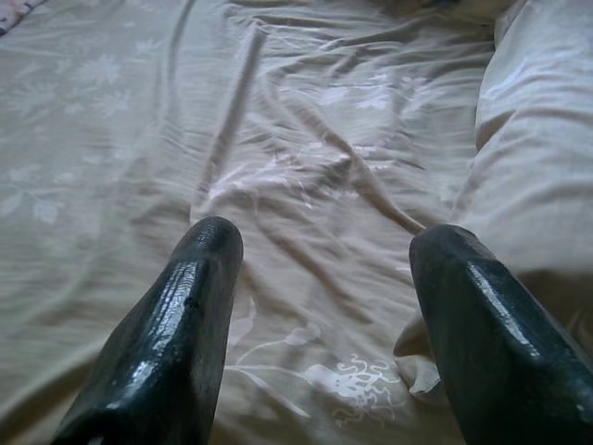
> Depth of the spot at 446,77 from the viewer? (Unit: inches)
24.2 inches
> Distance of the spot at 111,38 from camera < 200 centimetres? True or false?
true
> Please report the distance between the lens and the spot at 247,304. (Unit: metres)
0.345 metres
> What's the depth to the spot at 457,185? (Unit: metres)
0.451 metres
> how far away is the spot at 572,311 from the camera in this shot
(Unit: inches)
9.9 inches
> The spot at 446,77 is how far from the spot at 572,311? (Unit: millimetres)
473 millimetres
